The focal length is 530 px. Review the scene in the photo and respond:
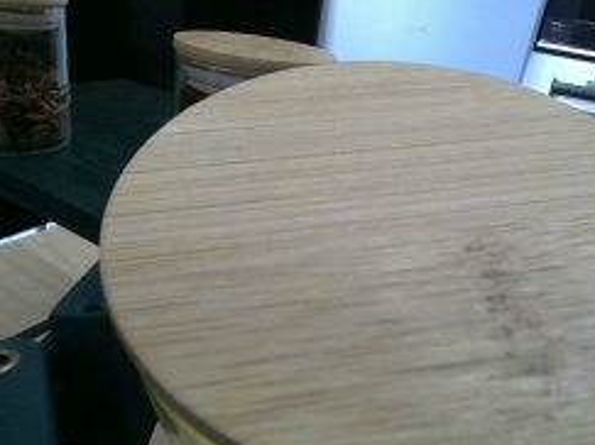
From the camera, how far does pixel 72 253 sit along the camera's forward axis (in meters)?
0.62

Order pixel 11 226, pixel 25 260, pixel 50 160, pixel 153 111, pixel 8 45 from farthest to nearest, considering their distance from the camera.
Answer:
pixel 11 226, pixel 25 260, pixel 153 111, pixel 50 160, pixel 8 45

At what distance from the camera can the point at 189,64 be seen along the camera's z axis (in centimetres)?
20.5

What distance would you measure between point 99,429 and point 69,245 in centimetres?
60.9

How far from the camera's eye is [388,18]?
177.5 centimetres

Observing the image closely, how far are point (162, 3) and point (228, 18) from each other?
0.19 meters

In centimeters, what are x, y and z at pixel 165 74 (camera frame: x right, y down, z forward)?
(-40.0, -45.1, 163.1)

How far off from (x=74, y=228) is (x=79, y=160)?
0.209 ft

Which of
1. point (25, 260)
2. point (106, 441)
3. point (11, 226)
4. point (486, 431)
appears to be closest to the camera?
point (486, 431)

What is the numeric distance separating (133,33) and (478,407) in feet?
5.51

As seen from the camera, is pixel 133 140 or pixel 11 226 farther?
pixel 11 226

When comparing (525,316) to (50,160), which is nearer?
(525,316)

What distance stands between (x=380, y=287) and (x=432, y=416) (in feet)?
0.04

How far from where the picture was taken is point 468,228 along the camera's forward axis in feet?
0.18

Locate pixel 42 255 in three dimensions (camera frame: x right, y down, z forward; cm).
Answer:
(-28.5, 3.7, 61.1)

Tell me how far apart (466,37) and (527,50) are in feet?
0.64

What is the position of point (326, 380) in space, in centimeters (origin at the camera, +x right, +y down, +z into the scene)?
(0.2, 1.3, 4.3)

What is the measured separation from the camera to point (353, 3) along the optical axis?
180.5 centimetres

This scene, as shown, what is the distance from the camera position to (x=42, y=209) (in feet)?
0.90

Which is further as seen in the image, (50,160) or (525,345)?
(50,160)

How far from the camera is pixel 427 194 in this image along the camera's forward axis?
0.06 meters

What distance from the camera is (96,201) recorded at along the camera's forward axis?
26.3 cm

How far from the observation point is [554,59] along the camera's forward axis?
67.54 inches
